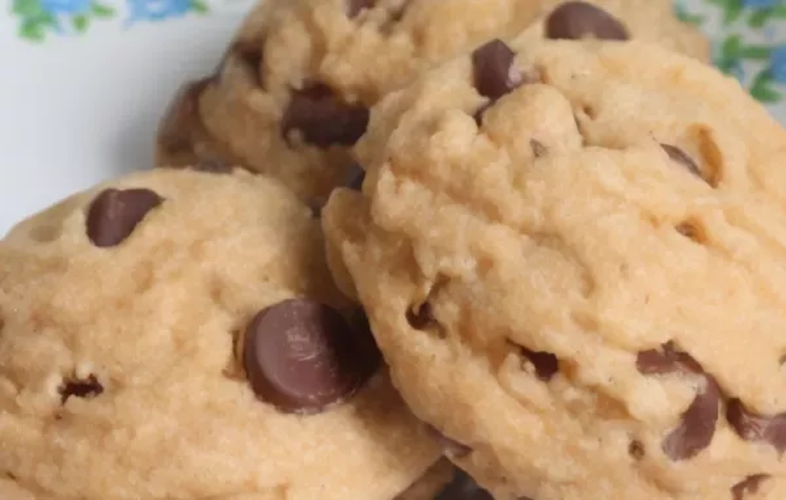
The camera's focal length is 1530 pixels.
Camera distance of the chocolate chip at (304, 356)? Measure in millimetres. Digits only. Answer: 118
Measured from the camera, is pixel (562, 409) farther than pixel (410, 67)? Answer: No.
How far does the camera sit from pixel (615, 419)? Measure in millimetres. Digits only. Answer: 111
